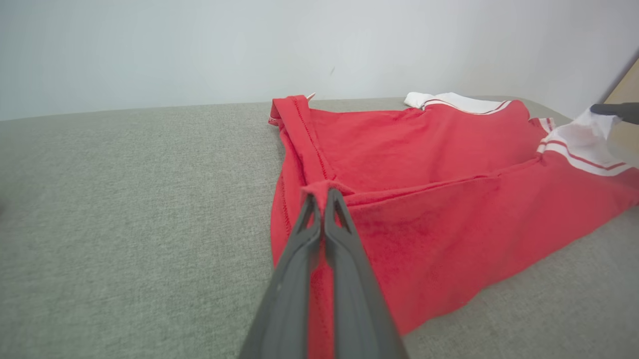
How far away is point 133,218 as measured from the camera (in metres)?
0.159

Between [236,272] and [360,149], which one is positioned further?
[360,149]

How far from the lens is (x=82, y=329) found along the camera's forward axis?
0.365ft

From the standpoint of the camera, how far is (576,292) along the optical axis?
0.166 m

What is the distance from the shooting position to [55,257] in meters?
0.134

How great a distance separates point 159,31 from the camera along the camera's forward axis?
1.237 feet

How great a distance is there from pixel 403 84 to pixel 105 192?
0.623 meters

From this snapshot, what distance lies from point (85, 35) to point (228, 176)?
392mm

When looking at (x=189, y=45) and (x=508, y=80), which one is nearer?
(x=189, y=45)

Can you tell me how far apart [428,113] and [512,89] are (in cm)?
63.5

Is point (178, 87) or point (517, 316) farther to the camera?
point (178, 87)

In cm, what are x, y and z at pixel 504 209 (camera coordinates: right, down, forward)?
(16.0, 1.6, 20.6)

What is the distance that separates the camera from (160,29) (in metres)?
0.377

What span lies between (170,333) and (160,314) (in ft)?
0.038

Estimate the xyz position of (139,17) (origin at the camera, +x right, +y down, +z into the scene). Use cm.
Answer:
(-28.1, -27.1, 35.6)

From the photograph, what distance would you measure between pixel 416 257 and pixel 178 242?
6.05 inches

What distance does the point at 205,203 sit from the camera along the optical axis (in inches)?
6.88

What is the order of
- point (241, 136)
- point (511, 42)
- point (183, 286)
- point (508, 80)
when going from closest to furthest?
point (183, 286)
point (241, 136)
point (511, 42)
point (508, 80)

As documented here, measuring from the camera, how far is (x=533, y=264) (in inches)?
7.09

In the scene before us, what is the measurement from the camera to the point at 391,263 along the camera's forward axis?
0.154 metres

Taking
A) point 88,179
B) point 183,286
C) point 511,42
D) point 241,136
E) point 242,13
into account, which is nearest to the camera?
point 183,286

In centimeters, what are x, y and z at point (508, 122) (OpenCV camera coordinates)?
(28.5, -10.4, 35.7)

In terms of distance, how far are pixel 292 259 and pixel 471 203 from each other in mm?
189
